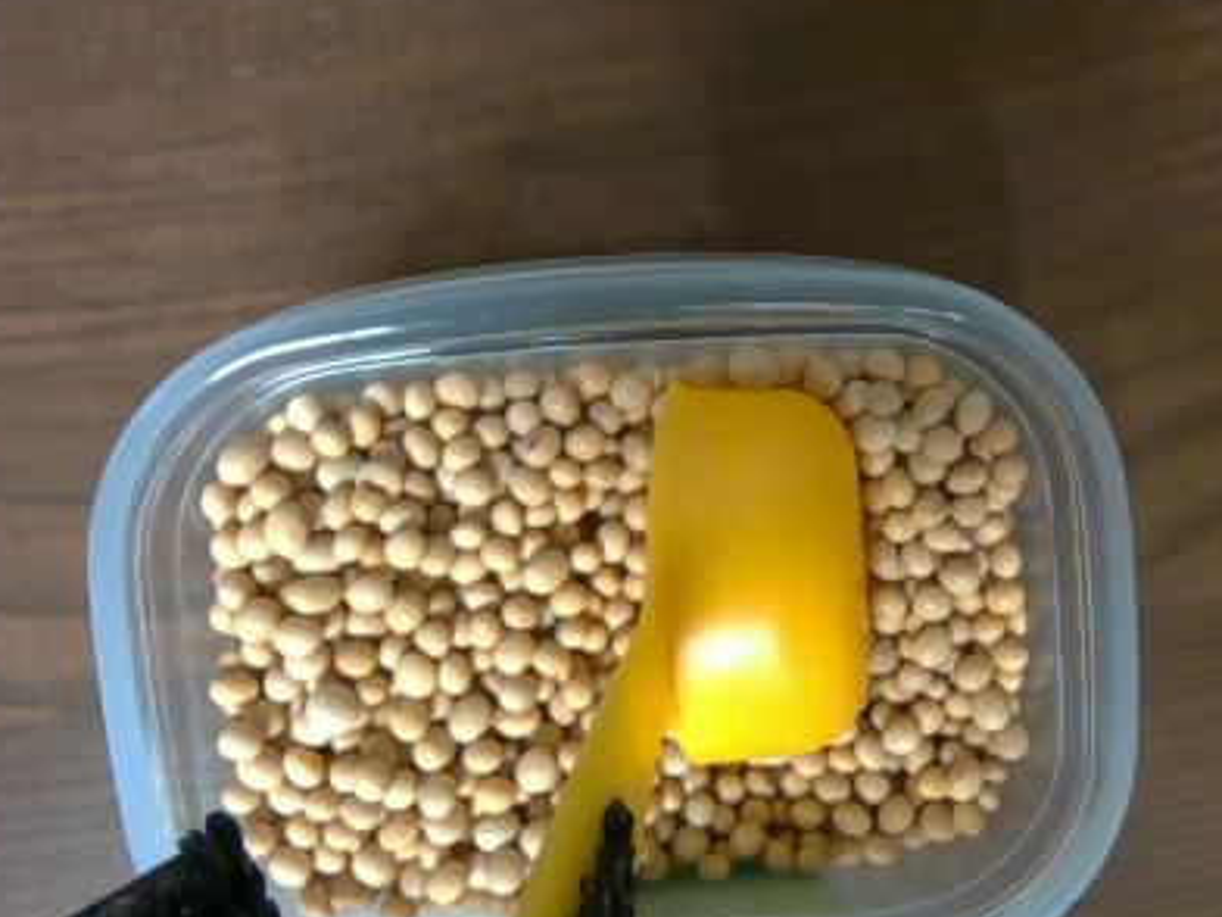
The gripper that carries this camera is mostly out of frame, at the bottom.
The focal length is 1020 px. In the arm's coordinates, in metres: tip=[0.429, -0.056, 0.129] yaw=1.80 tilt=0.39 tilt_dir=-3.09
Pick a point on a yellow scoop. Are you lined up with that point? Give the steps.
Yellow scoop: at (743, 662)
Going straight down, the gripper lands at: (716, 745)
Error right in the image ≈ 0.003 m
Error up in the image ≈ 0.014 m
Image right, in the arm's axes = (cos(yaw), sin(yaw)) = (cos(1.80), sin(1.80)) = (-0.227, 0.974)
Image up, in the arm's axes = (-sin(yaw), cos(yaw)) = (-0.974, -0.227)
Move = error right × image right + error up × image up = 0.003 × (-0.227, 0.974) + 0.014 × (-0.974, -0.227) = (-0.014, 0.000) m
New position = tip + move = (0.429, -0.056) + (-0.014, 0.000) = (0.415, -0.056) m
Length of the move = √((-0.014)² + 0.000²) = 0.014 m
Lined up (within 0.02 m)? 0.014 < 0.02, so yes
